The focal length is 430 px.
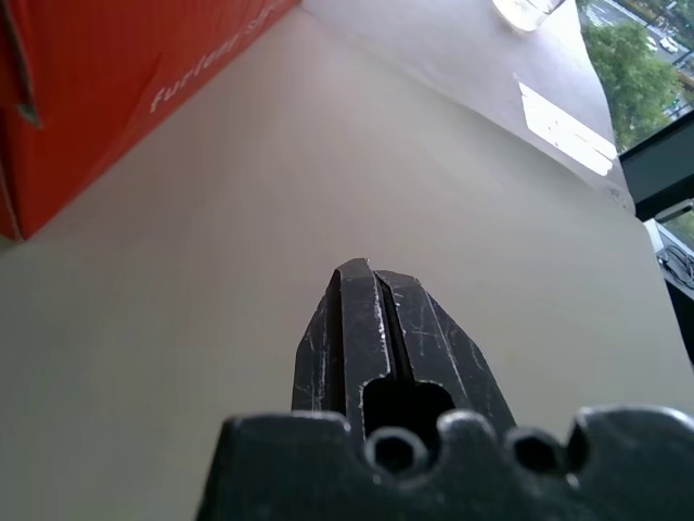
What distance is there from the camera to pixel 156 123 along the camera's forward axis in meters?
0.15

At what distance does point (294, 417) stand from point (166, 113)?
13.1cm

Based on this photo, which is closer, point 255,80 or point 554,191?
point 255,80

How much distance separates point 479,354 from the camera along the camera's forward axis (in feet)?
0.23

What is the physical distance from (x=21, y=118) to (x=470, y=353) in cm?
9.4

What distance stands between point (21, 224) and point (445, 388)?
0.11 m

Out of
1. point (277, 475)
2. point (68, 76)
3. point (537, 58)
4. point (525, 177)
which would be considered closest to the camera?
point (277, 475)

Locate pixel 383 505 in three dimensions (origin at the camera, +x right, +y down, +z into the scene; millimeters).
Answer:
(5, 29, 51)

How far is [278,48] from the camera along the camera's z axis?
0.21 meters

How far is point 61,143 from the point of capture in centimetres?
10.2

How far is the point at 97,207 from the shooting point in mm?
128

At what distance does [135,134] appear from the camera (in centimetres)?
13.8

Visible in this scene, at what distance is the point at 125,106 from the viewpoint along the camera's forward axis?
12.1cm

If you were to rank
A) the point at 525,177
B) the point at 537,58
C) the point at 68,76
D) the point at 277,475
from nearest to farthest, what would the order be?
the point at 277,475, the point at 68,76, the point at 525,177, the point at 537,58

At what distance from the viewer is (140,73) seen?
0.382ft

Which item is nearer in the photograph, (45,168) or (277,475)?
(277,475)

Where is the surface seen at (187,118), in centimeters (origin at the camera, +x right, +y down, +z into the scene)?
(-5.8, -5.3, 16.1)

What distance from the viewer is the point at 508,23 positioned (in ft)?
1.35

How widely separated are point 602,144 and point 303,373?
0.42m

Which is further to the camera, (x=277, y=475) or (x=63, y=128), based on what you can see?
(x=63, y=128)

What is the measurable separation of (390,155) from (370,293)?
153 millimetres

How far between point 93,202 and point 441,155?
7.01 inches

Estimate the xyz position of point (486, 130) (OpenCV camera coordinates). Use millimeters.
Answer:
(95, -85, 280)
